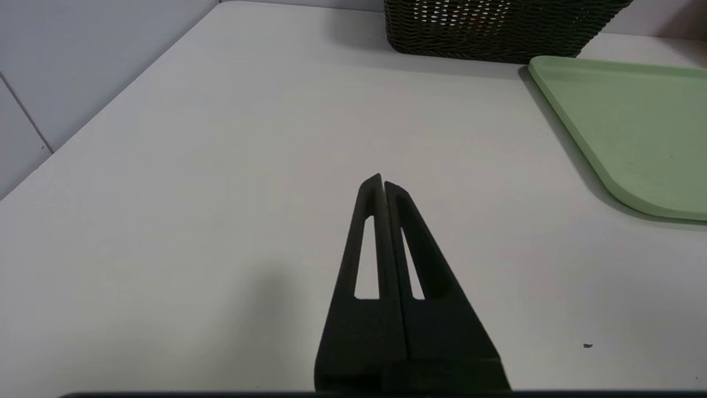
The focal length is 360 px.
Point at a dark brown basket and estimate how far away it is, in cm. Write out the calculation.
Location: (504, 31)
Edge pixels: (387, 31), (599, 31)
Size in the image = 599 − 387 = 212 px
Real size ≈ 23.9 cm
Depth = focal length × real size ÷ size in the image = 360 × 23.9 ÷ 212 = 40.6 cm
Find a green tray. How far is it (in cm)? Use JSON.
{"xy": [629, 106], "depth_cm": 37.8}
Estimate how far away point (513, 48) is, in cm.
42.7
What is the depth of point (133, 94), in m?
0.339
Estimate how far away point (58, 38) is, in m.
0.268
